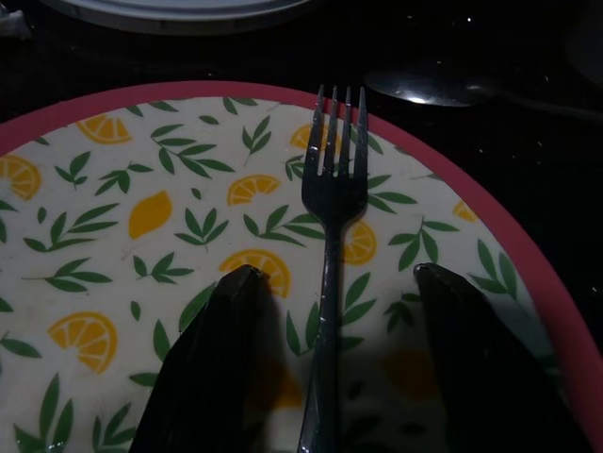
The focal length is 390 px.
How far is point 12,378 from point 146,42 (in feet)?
0.541

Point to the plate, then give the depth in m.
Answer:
[141, 216], 0.124 m

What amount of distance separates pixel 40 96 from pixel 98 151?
54 millimetres

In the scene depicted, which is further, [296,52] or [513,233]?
[296,52]

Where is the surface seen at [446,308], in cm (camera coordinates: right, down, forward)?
(3.3, 1.9, 8.9)

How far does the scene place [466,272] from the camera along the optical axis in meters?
0.120

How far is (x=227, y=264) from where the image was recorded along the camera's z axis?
0.387ft

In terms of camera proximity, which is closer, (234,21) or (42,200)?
(42,200)

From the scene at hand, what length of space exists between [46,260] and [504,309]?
0.450ft

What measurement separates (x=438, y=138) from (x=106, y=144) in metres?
0.139

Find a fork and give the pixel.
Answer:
[332,216]

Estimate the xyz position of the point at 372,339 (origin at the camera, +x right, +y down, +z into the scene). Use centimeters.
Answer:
(2.0, 3.2, 10.8)

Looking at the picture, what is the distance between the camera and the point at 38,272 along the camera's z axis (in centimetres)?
11.0

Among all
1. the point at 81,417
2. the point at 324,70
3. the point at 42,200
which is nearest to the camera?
the point at 81,417

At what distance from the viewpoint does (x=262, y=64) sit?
0.193 m

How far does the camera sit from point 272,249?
0.401ft

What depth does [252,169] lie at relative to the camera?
0.139 meters

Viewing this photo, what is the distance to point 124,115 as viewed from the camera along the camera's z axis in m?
0.146

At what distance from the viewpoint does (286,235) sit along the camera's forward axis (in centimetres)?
12.5
